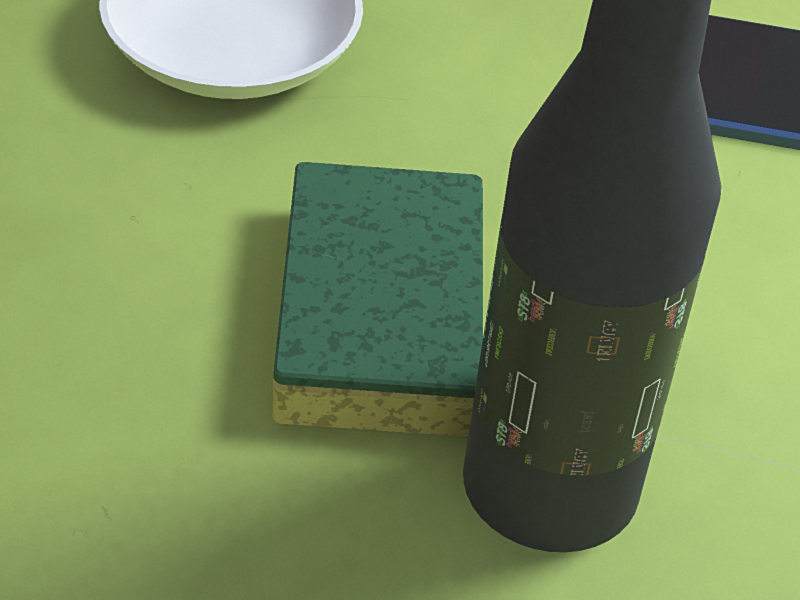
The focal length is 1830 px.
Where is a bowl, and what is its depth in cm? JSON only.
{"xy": [232, 41], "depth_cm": 76.1}
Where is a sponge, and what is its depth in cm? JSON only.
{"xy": [381, 300], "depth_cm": 63.1}
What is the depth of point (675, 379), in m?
0.652
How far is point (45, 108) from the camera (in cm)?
72.9
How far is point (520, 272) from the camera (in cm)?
52.1
